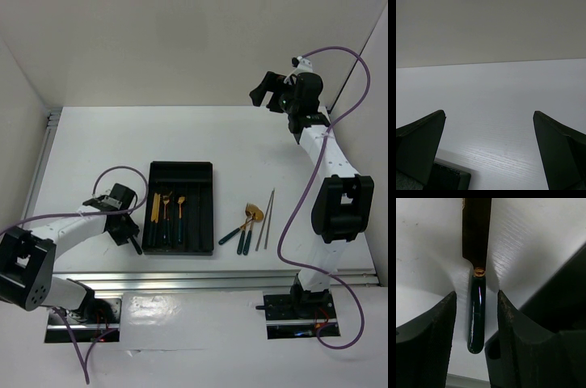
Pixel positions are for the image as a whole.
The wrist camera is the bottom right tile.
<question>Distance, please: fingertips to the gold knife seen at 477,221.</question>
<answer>55 mm</answer>
